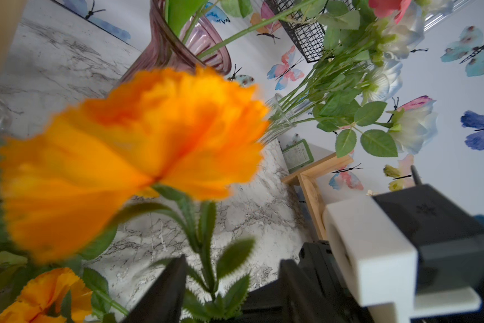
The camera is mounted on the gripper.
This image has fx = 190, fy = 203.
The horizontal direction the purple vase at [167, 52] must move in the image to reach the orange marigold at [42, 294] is left.
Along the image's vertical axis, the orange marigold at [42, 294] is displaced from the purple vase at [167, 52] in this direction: down.
